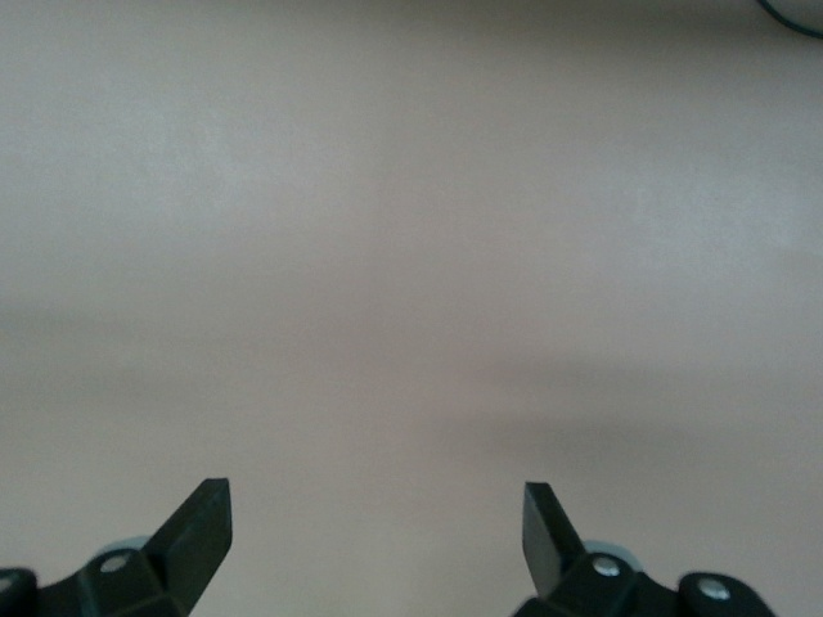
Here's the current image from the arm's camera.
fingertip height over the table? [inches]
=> 16.4 inches.
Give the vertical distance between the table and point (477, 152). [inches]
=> 0.0 inches.
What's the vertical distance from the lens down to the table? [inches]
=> 22.4 inches.
